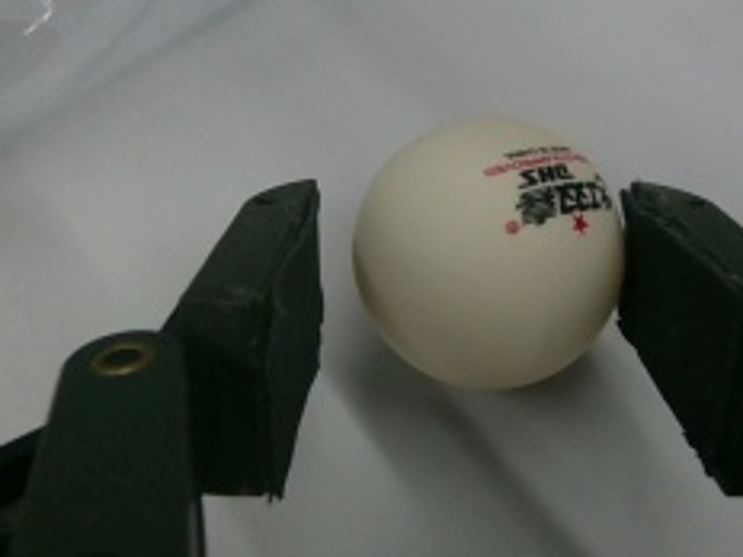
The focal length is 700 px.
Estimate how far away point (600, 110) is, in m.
0.14
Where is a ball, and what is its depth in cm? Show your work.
Position in the image: (491, 251)
Edge pixels: (353, 254), (622, 254)
Span in pixels = 622 - 353 = 269 px
Physical span ≈ 3.2 cm
Distance from the camera = focal length × physical span / span in pixels = 700 × 3.2 / 269 = 8.3 cm
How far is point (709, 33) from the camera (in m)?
0.15
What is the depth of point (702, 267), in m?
0.07
